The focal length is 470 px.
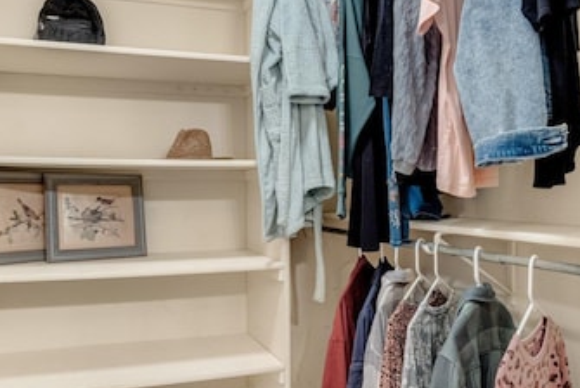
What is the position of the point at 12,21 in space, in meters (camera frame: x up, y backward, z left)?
(0.65, -1.62, 1.05)

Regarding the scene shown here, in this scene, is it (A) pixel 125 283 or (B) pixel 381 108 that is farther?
(A) pixel 125 283

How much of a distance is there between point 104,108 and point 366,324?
1234 millimetres

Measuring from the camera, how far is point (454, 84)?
125 centimetres

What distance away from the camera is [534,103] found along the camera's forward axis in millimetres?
1054

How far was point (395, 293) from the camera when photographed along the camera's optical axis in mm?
1488

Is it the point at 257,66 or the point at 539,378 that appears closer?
the point at 539,378

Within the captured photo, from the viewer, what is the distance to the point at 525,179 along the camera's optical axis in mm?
1561

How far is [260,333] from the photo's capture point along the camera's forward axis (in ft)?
6.22

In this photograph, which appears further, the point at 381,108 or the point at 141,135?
the point at 141,135

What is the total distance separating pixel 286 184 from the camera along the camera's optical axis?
1509 millimetres

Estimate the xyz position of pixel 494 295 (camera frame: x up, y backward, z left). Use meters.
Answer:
(-0.25, -1.28, -0.49)

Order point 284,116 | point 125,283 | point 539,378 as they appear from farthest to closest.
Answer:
point 125,283 → point 284,116 → point 539,378

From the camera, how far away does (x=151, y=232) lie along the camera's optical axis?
1862 millimetres

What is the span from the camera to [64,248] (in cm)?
160

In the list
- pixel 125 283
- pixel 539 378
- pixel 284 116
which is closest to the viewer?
pixel 539 378

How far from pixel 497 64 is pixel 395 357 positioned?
802 mm

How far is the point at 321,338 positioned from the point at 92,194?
3.88ft

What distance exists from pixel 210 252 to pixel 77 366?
662mm

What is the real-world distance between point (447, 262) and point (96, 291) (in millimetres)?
1308

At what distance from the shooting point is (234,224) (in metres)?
2.01

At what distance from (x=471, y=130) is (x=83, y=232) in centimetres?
130

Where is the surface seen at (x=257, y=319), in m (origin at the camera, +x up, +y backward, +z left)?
(-0.51, -1.93, 0.15)
